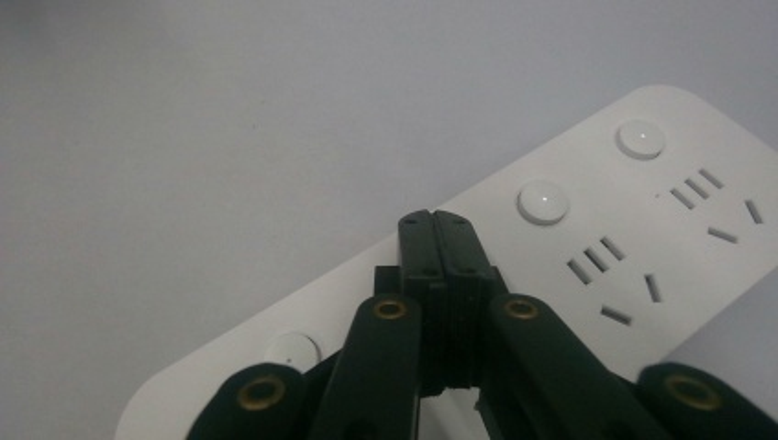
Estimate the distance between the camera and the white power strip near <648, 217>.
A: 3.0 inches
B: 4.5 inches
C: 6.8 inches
B
